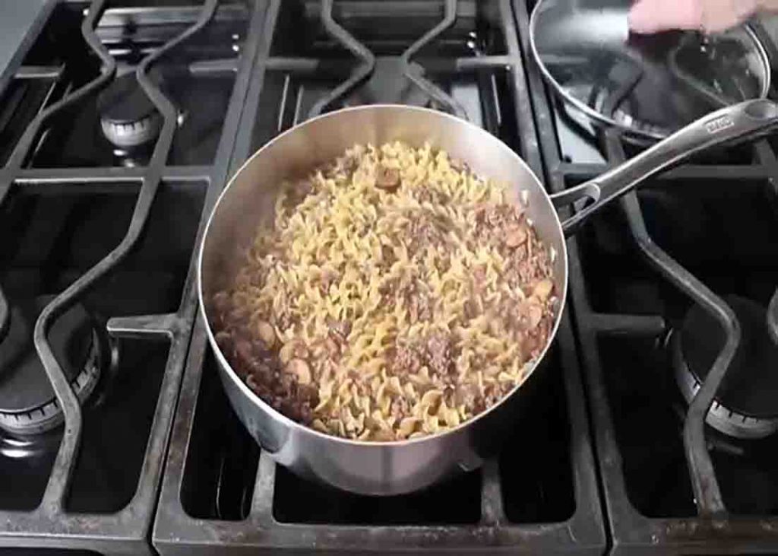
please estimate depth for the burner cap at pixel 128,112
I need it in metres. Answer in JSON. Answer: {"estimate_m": 1.139}
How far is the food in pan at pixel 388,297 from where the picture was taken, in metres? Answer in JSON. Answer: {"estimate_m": 0.959}
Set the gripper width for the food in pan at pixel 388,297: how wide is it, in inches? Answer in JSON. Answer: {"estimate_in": 9.0}
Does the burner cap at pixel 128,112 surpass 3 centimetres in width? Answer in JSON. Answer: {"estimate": true}
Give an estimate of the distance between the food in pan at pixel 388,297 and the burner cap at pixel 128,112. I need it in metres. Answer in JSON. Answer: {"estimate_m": 0.307}
